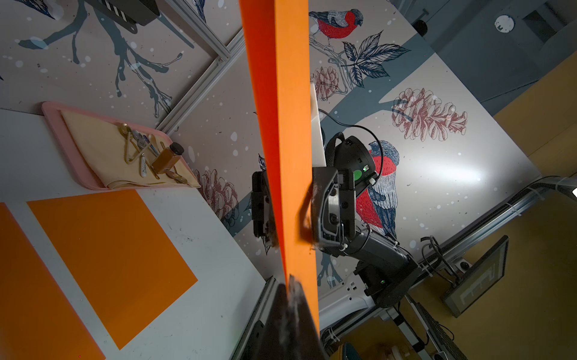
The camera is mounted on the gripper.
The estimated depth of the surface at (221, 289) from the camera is 0.581 meters.
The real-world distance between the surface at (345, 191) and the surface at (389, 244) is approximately 0.231 meters.
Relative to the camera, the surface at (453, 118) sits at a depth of 0.674 meters.
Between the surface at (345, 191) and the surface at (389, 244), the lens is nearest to the surface at (345, 191).
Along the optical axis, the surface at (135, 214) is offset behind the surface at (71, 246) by 0.143 meters.
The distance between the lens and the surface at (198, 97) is 0.829 meters.
